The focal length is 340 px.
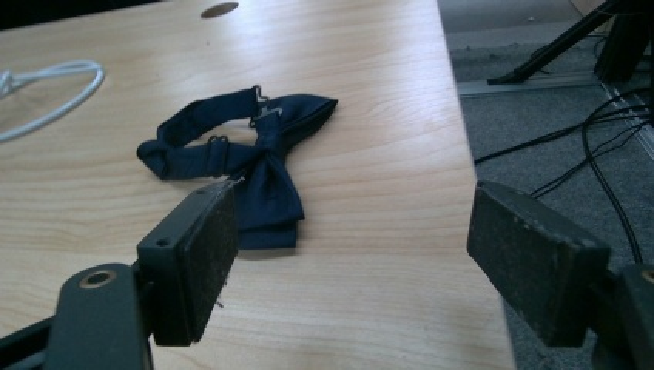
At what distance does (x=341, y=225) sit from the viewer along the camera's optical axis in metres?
0.155

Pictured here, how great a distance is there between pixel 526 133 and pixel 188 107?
1.139 m

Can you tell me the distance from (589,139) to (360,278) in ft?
3.909

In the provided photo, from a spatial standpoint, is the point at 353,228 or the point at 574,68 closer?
the point at 353,228

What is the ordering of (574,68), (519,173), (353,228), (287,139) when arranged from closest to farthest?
(353,228) → (287,139) → (519,173) → (574,68)

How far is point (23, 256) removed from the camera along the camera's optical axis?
0.604 feet

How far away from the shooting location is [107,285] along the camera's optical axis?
0.061 meters

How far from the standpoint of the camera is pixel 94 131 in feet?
0.863

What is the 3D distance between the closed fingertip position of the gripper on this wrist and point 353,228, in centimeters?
4.3

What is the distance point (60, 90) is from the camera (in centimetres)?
33.6

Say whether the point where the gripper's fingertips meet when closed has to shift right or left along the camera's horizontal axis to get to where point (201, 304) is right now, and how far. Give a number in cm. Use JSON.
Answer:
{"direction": "left", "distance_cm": 3.7}

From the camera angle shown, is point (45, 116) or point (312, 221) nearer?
point (312, 221)

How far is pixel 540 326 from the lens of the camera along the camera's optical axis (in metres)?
0.071

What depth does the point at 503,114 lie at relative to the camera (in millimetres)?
1156

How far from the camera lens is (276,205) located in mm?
156

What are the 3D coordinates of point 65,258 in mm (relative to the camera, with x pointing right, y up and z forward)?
(-139, -39, 177)

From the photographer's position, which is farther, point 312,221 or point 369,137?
point 369,137

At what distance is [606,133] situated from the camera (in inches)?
39.93

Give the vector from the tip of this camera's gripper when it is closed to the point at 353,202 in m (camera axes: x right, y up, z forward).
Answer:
(0.005, -0.002, 0.050)

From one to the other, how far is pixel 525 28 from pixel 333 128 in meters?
1.699

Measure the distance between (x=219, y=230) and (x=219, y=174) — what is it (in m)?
0.094

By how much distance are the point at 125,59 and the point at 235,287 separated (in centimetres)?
32.9

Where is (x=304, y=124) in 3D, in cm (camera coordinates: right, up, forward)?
(-1.3, 3.5, 19.4)

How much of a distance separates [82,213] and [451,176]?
0.690 feet

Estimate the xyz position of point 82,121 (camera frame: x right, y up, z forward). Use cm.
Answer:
(-20.5, 5.4, 28.0)

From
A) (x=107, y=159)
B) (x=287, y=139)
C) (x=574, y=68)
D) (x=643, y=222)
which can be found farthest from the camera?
(x=574, y=68)

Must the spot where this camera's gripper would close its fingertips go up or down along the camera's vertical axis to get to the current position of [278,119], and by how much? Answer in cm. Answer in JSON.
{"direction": "up", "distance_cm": 4.3}
